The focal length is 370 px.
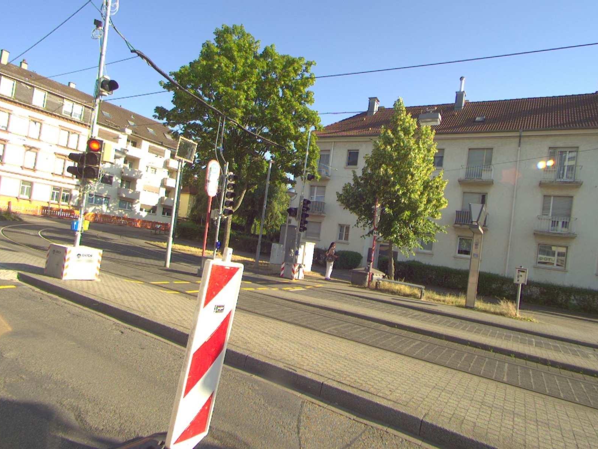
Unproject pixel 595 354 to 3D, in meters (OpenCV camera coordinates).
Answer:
(7.07, 2.98, 8.55)

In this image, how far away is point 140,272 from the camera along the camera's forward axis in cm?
1110

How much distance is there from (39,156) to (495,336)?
162 feet

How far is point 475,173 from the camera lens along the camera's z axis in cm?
2459

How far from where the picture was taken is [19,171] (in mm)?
41505

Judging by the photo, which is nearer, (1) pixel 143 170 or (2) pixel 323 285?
(2) pixel 323 285

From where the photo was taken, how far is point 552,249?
2221 cm

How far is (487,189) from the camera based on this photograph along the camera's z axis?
24.0 metres

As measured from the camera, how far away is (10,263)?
27.3 feet

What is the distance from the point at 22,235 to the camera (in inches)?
681

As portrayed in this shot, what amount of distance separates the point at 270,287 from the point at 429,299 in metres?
6.30

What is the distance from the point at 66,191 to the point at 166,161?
14.4 meters

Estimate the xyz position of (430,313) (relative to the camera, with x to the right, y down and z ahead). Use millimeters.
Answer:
(4113, 2662, 11333)

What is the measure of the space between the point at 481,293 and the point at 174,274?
1627cm

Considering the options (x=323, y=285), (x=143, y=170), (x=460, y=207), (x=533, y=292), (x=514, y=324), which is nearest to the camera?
(x=514, y=324)

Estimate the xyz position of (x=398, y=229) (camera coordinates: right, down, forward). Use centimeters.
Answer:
(402, 18, 1480)

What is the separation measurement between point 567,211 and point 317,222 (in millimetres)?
17036

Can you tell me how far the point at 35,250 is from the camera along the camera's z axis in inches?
507

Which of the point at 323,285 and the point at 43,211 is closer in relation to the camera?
the point at 323,285

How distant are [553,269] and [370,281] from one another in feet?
46.4

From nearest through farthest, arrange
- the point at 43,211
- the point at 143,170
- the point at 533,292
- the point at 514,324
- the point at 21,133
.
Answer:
the point at 514,324
the point at 533,292
the point at 43,211
the point at 21,133
the point at 143,170

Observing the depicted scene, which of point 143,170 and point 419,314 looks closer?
point 419,314

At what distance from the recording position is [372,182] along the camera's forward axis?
555 inches
